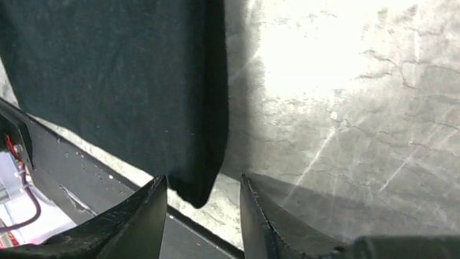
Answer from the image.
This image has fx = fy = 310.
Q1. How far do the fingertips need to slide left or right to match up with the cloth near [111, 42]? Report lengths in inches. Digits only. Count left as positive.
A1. 2.0

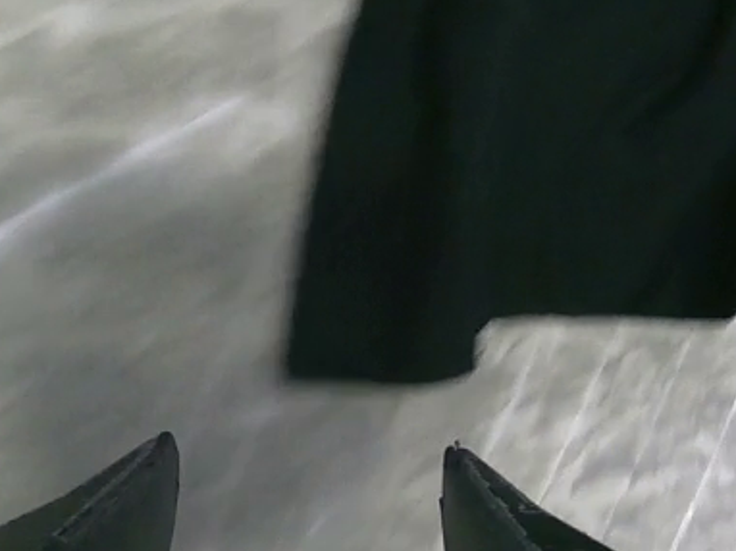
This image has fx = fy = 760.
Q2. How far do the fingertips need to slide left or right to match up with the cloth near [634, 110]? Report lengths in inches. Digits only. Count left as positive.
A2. -3.1

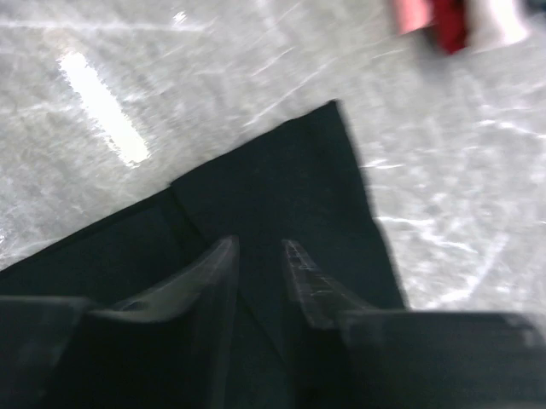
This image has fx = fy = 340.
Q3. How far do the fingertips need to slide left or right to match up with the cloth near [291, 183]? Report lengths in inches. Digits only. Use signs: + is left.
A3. -0.7

